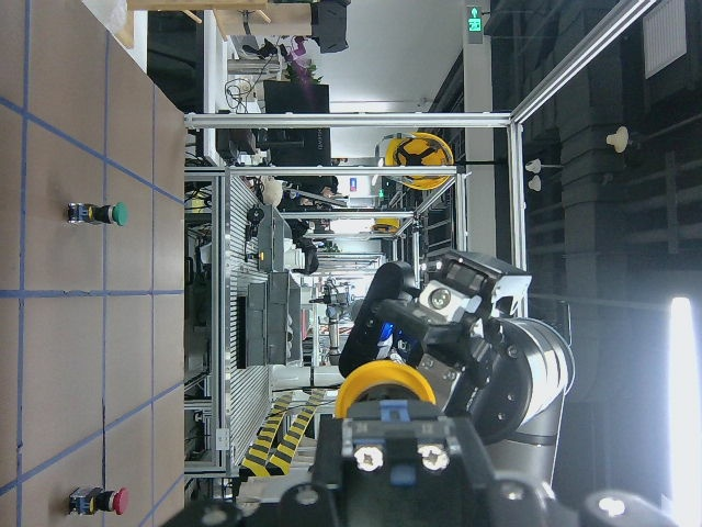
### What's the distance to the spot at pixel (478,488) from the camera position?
0.105 meters

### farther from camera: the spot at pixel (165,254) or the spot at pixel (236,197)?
The spot at pixel (236,197)

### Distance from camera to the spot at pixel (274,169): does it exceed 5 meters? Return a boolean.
False

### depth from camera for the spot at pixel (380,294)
0.341 meters

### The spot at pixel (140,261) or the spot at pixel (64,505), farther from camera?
The spot at pixel (140,261)

